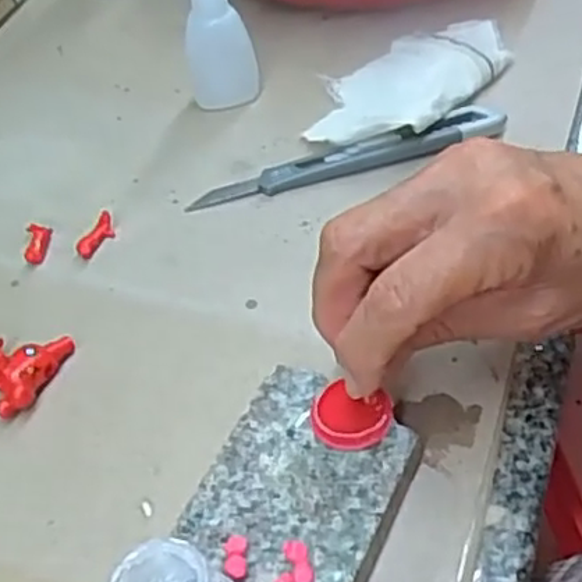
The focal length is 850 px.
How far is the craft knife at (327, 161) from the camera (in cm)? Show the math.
Edge pixels: (189, 206), (505, 115)
True span parallel to the image plane ≈ 15.4 cm
Span in pixels = √((505 - 189)² + (206 - 115)²) = 329 px
Distance from the camera = focal length × true span / span in pixels = 850 × 15.4 / 329 = 39.8 cm
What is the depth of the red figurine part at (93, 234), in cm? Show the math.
Edge pixels: (111, 215), (78, 257)
True span parallel to the image plane ≈ 2.4 cm
Span in pixels = √((111 - 78)² + (257 - 215)²) = 53 px
Distance from the camera = focal length × true span / span in pixels = 850 × 2.4 / 53 = 38.5 cm
